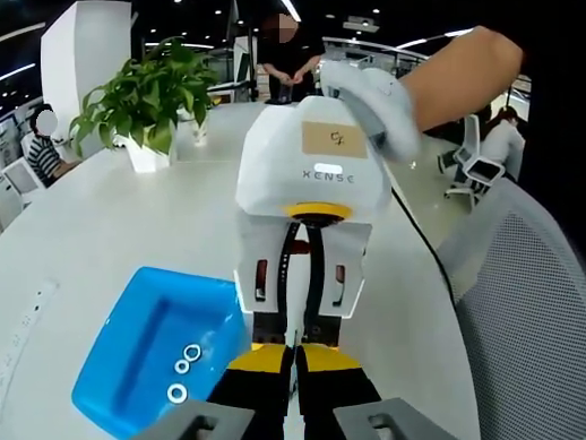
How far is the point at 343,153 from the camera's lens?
0.279 ft

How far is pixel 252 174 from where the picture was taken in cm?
9.4

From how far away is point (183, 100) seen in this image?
465mm

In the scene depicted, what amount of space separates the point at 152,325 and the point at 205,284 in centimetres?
8.8

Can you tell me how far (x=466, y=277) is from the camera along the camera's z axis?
0.265 meters

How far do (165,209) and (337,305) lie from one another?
37.5cm

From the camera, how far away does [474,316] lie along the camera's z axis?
0.737 feet

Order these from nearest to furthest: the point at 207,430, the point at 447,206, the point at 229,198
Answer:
1. the point at 207,430
2. the point at 229,198
3. the point at 447,206

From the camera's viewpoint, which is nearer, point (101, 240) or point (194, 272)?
point (194, 272)

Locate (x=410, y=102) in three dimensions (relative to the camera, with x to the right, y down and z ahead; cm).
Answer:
(5.3, -5.4, 9.0)

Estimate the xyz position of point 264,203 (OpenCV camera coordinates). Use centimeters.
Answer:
(-1.2, -0.7, 9.8)

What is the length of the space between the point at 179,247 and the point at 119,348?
0.180m

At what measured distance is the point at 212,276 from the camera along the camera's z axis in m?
0.277

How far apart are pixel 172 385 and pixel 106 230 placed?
13.02 inches

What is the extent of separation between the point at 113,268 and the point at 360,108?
0.362m

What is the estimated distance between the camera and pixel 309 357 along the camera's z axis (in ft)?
0.295

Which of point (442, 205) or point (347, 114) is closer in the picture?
point (347, 114)

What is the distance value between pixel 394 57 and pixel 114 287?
20.817 feet

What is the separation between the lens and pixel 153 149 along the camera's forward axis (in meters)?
0.462

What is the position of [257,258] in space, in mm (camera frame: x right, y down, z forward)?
(-22, 24, 146)

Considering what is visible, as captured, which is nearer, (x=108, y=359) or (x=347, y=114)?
(x=347, y=114)

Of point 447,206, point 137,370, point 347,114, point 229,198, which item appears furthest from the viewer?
point 447,206

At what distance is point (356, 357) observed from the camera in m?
0.195
